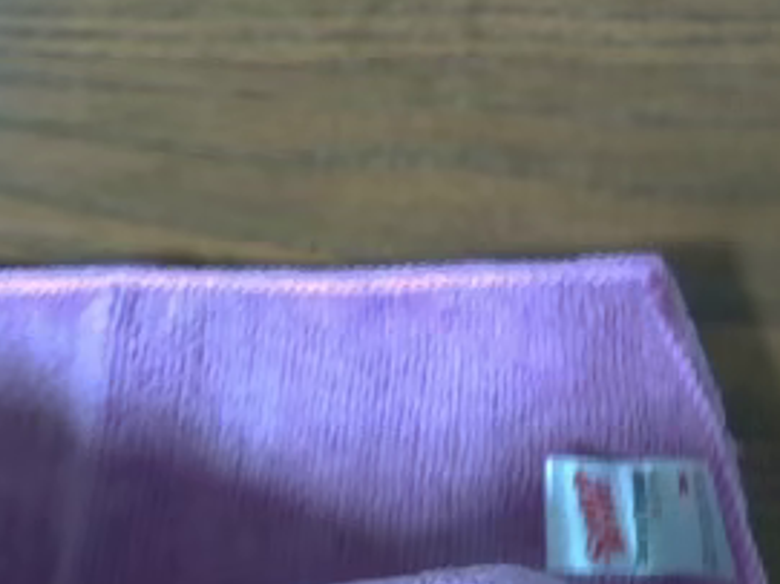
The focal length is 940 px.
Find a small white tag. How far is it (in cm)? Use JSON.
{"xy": [631, 507], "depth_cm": 17.0}
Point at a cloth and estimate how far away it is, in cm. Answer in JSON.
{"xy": [30, 539], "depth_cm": 19.4}
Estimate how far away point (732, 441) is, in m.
0.174
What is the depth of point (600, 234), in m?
0.190
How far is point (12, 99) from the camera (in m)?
0.231
